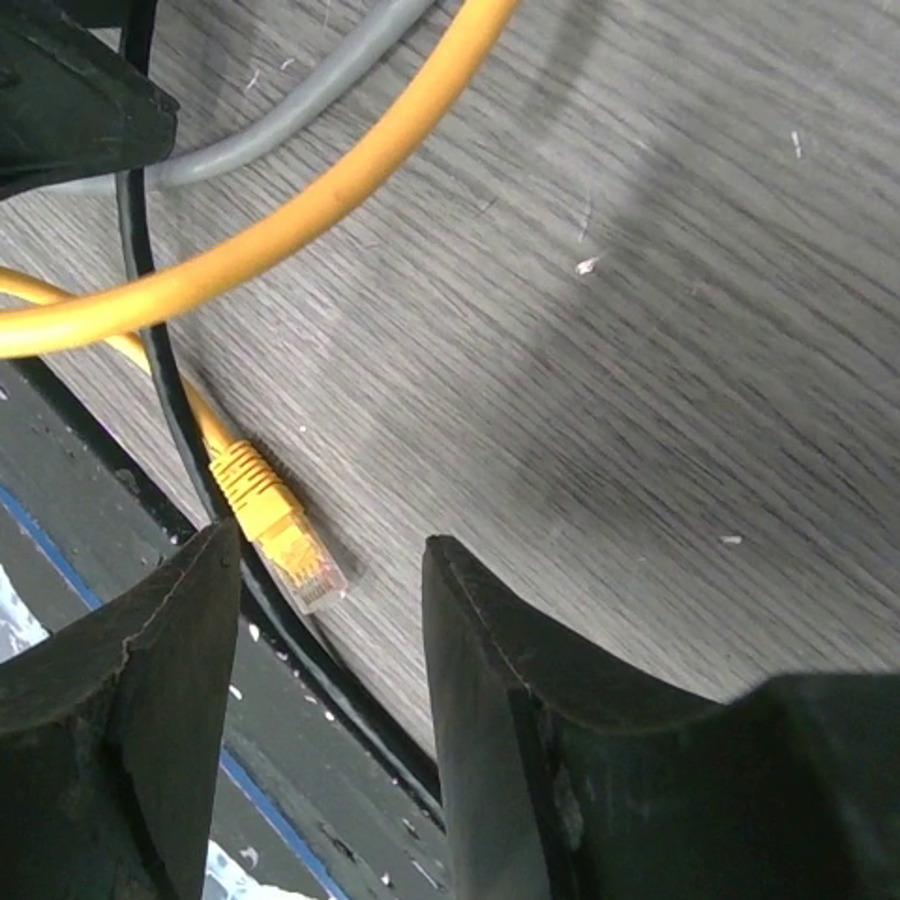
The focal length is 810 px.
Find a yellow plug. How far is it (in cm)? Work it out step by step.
Location: (270, 514)
Edge pixels: (227, 444), (324, 605)
Size in pixels = sqrt((324 - 227)**2 + (605 - 444)**2) = 188 px
Actual size ~ 4.5 cm
Distance from the camera = focal length * actual size / size in pixels = 810 * 4.5 / 188 = 19.4 cm
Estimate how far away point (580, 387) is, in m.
0.14
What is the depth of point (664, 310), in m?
0.12
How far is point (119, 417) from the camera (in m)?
0.24
